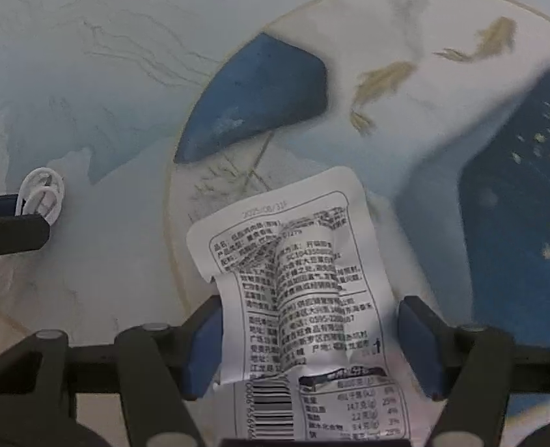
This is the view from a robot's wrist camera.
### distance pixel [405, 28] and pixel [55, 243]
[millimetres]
around 229 mm

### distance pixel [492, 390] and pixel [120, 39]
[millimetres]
around 312 mm

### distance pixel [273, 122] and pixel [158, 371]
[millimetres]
around 184 mm

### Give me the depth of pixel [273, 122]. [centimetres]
around 24.5 cm

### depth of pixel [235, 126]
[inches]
around 9.8 in

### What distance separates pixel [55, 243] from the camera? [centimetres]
around 25.1 cm

